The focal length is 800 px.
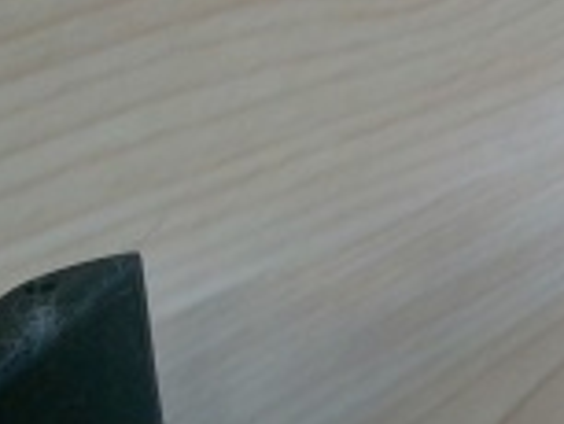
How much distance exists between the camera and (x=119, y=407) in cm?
8.4

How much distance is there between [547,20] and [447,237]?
0.187 ft

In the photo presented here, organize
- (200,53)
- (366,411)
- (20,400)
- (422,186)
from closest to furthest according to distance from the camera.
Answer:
(20,400), (366,411), (422,186), (200,53)

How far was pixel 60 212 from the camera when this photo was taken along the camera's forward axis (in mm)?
153

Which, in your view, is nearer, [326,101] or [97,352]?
[97,352]

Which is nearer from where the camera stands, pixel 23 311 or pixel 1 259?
pixel 23 311

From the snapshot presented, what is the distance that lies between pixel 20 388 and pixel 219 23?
11.5cm

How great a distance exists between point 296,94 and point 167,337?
2.11 inches

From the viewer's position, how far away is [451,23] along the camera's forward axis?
16.5 cm

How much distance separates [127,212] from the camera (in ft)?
0.497

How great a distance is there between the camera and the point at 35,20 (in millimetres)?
179

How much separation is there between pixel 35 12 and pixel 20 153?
3.5 centimetres

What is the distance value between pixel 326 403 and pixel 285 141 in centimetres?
5.2

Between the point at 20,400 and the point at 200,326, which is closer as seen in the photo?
the point at 20,400

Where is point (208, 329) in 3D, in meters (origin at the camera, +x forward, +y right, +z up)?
(0.137, -0.011, -0.019)

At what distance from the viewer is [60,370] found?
76 mm

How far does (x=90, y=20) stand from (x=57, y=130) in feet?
0.091

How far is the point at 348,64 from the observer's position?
0.533ft

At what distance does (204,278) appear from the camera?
0.466 ft

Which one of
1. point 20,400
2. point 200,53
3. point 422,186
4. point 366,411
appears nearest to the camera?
point 20,400

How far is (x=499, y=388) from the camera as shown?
0.403 feet

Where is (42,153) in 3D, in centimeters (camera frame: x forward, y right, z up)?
(16.1, -4.2, 1.0)

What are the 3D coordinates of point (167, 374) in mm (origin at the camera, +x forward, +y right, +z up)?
(134, -17, -26)
